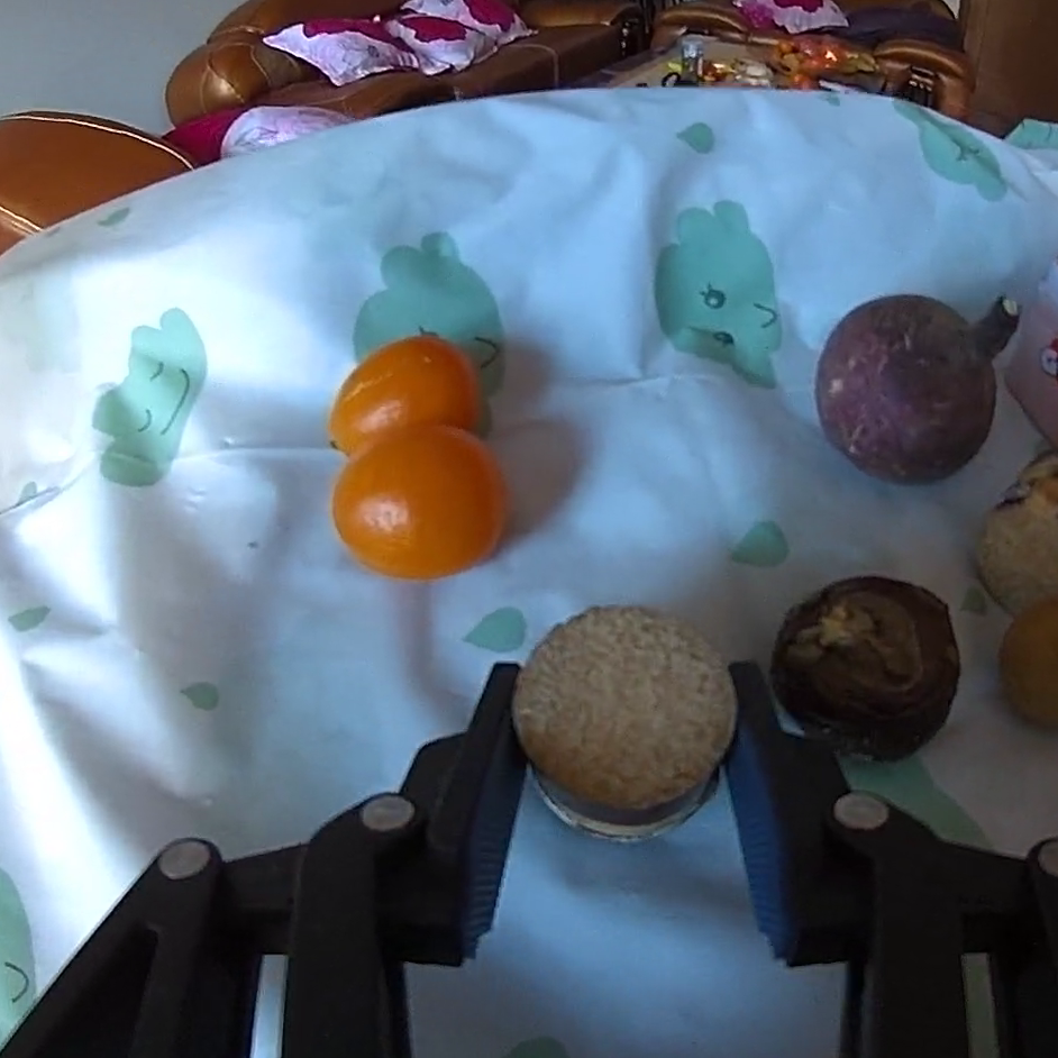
Operator: How wide must the gripper open to fit around the round crumb-topped cake?
1: 17 mm
2: 33 mm
3: 64 mm
4: 124 mm
Robot: 2
